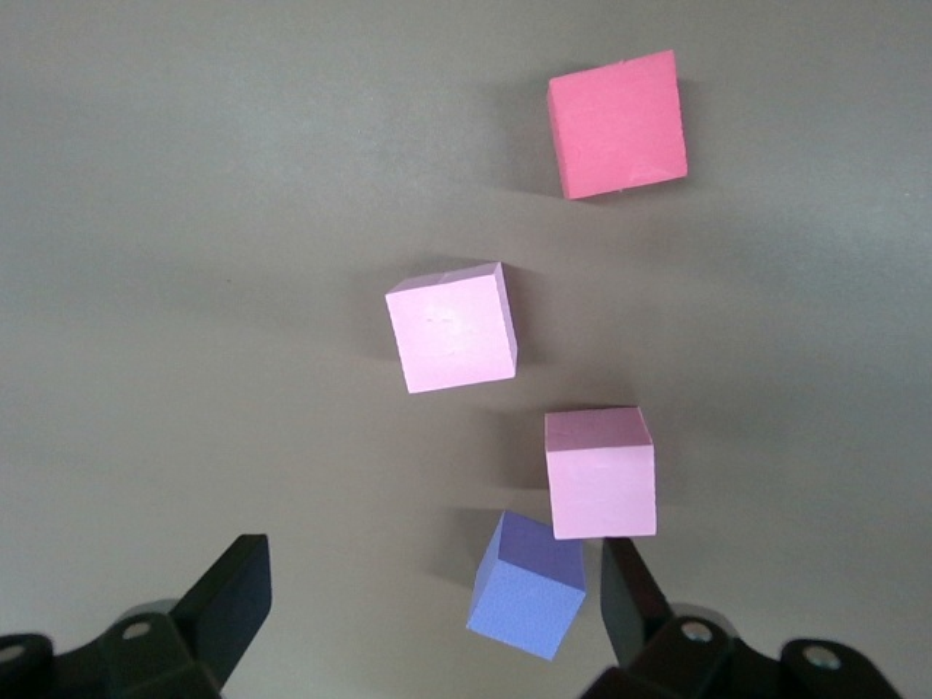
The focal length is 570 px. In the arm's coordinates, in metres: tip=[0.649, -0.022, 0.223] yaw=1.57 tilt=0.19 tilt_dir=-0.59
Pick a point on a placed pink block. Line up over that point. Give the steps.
Placed pink block: pixel (600, 450)
Where the gripper would land: (491, 365)
Offset right in the image ≈ 0.067 m
Offset up in the image ≈ -0.035 m
Image right, in the arm's axes = (cos(yaw), sin(yaw)) = (cos(1.57), sin(1.57)) = (0.001, 1.000)
Image up, in the arm's axes = (-sin(yaw), cos(yaw)) = (-1.000, 0.001)
Move = offset right · image right + offset up · image up = 0.067 · (0.001, 1.000) + (-0.035) · (-1.000, 0.001) = (0.035, 0.067) m
Goal = tip + move = (0.649, -0.022) + (0.035, 0.067) = (0.684, 0.045) m
Distance to move = √(0.035² + 0.067²) = 0.076 m
Lined up before the move (within 0.02 m)? 0.076 ≥ 0.02, so no
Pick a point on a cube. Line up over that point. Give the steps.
Cube: pixel (529, 593)
Where the gripper would land: (491, 365)
Offset right in the image ≈ 0.027 m
Offset up in the image ≈ -0.136 m
Image right, in the arm's axes = (cos(yaw), sin(yaw)) = (cos(1.57), sin(1.57)) = (0.001, 1.000)
Image up, in the arm's axes = (-sin(yaw), cos(yaw)) = (-1.000, 0.001)
Move = offset right · image right + offset up · image up = 0.027 · (0.001, 1.000) + (-0.136) · (-1.000, 0.001) = (0.136, 0.027) m
Goal = tip + move = (0.649, -0.022) + (0.136, 0.027) = (0.785, 0.005) m
Distance to move = √(0.136² + 0.027²) = 0.139 m
Lined up before the move (within 0.02 m)? 0.139 ≥ 0.02, so no
